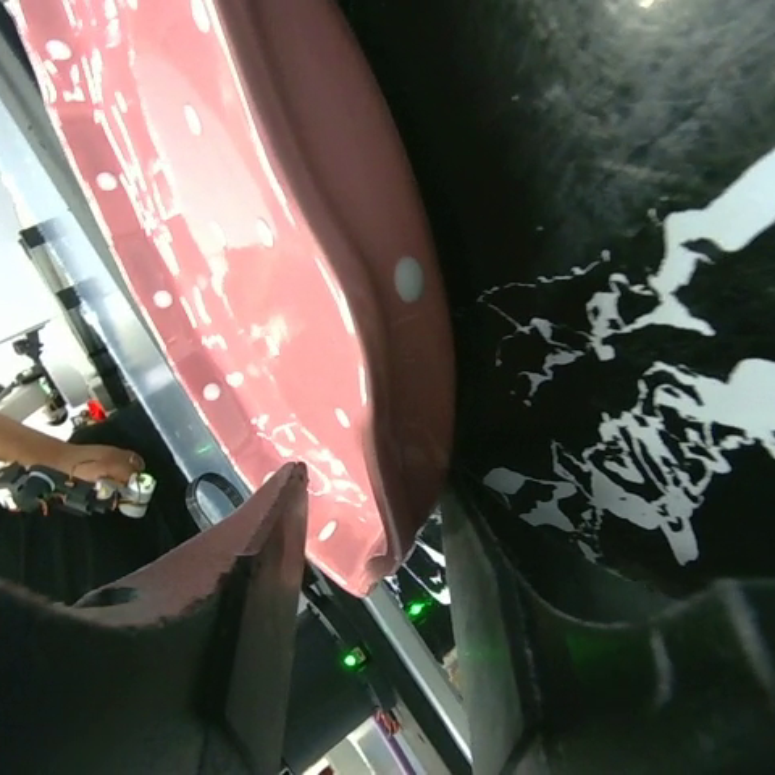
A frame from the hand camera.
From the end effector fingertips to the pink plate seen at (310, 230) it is 3 inches.
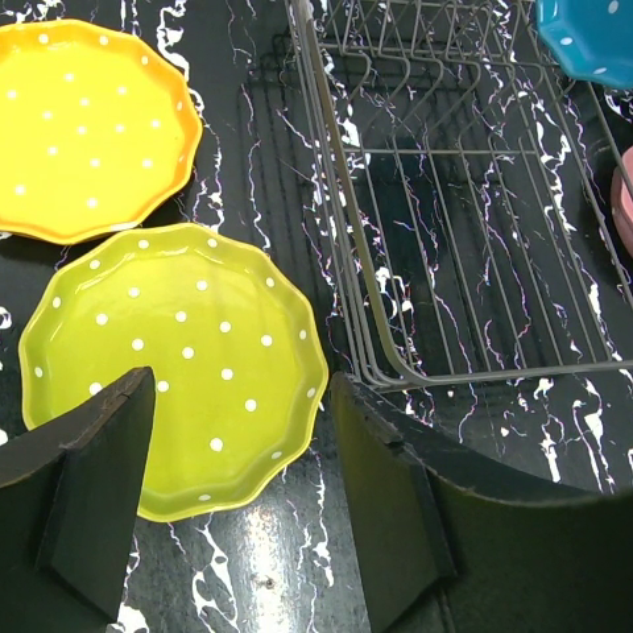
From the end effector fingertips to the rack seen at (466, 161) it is 16 inches.
